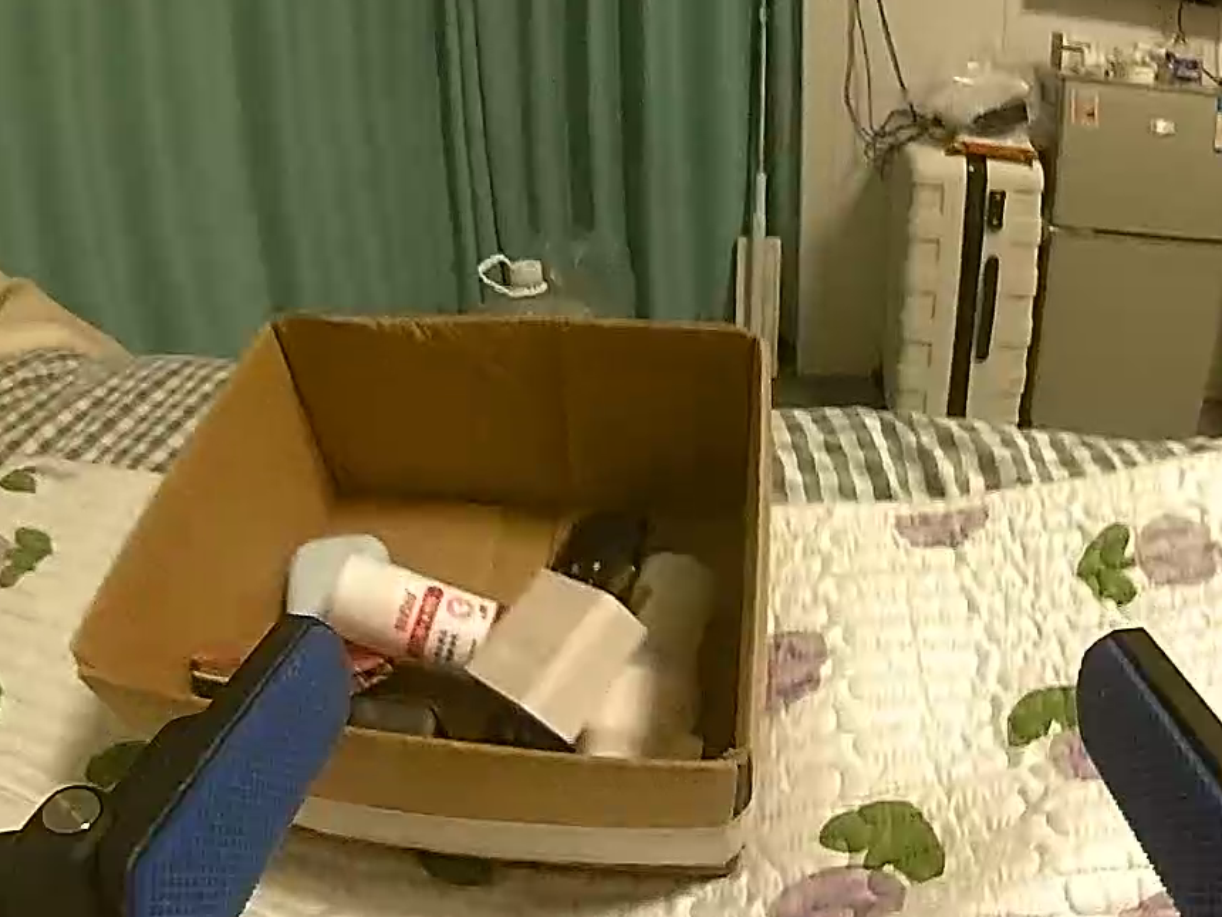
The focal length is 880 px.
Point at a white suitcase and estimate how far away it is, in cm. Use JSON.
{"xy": [966, 215], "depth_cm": 160.6}
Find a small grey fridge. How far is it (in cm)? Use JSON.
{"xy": [1147, 164], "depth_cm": 153.4}
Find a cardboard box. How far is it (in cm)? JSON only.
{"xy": [461, 440], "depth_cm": 39.7}
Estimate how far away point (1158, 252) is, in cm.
159.5
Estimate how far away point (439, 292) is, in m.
2.249
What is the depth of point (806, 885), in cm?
27.0
